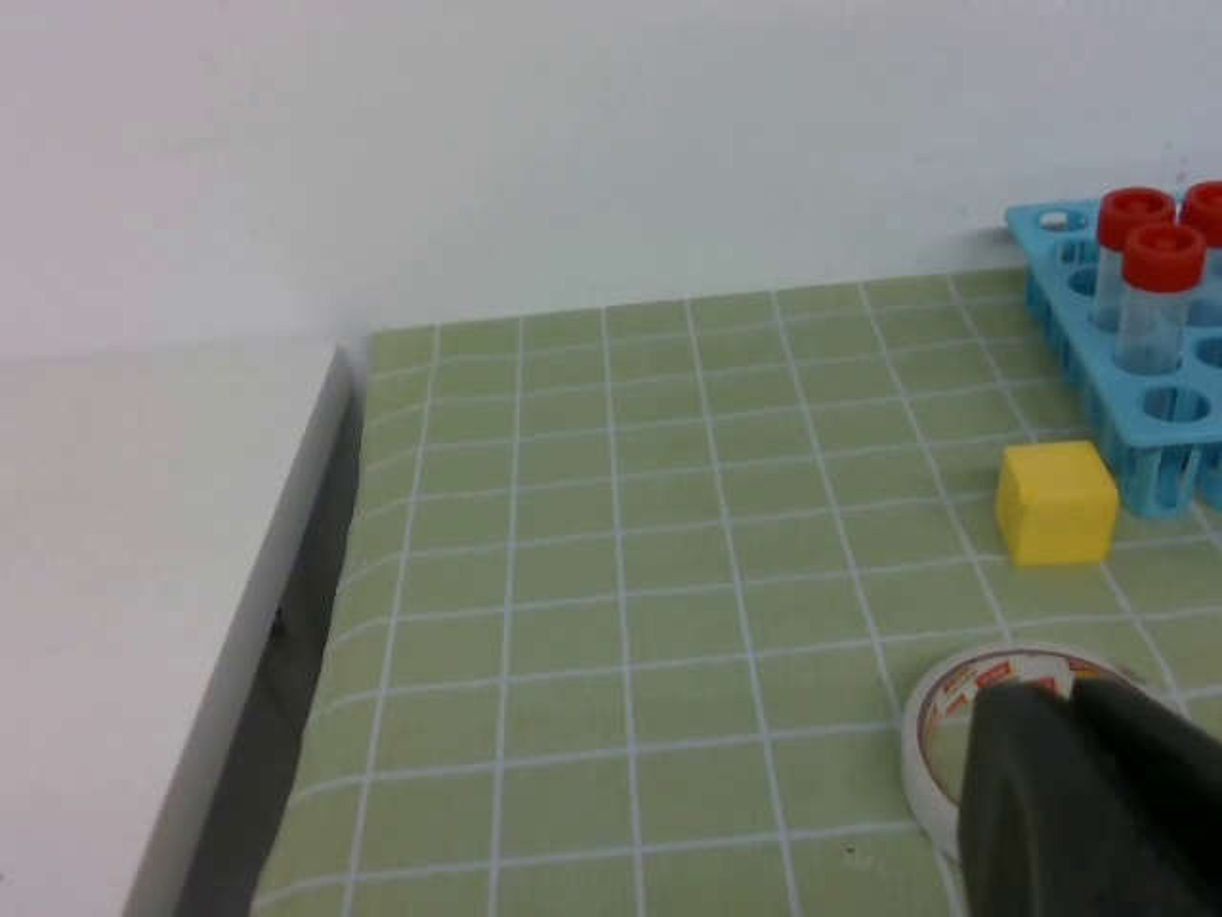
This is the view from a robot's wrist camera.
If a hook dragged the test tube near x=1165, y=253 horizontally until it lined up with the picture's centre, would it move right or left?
Left

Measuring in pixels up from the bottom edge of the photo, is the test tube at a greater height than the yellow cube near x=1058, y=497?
Yes

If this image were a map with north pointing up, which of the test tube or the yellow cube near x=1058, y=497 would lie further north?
The test tube

